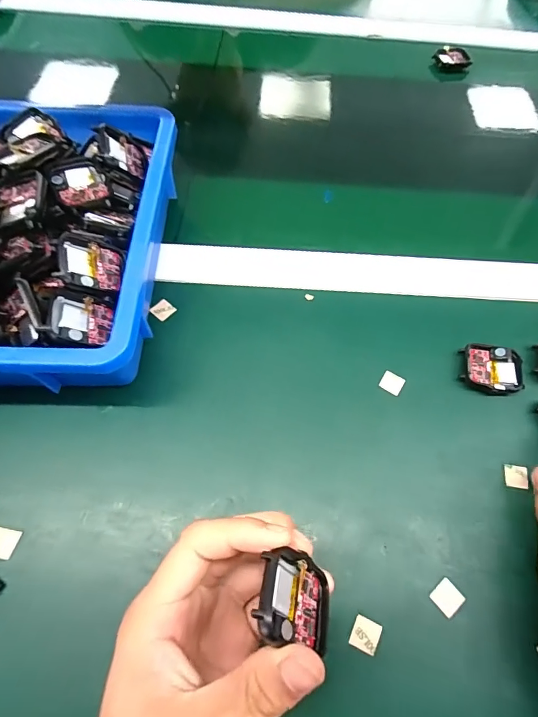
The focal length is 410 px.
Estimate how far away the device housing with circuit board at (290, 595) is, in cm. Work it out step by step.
Edge pixels: (283, 546), (283, 646)
True span ≈ 4.5 cm
Span in pixels = 646 − 546 = 100 px
Depth = focal length × true span / span in pixels = 410 × 4.5 / 100 = 18.4 cm
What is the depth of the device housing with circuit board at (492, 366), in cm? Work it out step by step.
Edge pixels: (463, 369), (521, 369)
True span ≈ 4.5 cm
Span in pixels = 521 − 463 = 58 px
Depth = focal length × true span / span in pixels = 410 × 4.5 / 58 = 31.8 cm
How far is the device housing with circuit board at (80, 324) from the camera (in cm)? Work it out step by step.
Edge pixels: (46, 322), (113, 321)
True span ≈ 4.2 cm
Span in pixels = √((113 − 46)² + (322 − 321)²) = 67 px
Depth = focal length × true span / span in pixels = 410 × 4.2 / 67 = 25.7 cm
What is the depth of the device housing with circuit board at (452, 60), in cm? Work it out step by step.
Edge pixels: (432, 57), (471, 60)
True span ≈ 5.3 cm
Span in pixels = √((471 − 432)² + (60 − 57)²) = 39 px
Depth = focal length × true span / span in pixels = 410 × 5.3 / 39 = 55.7 cm
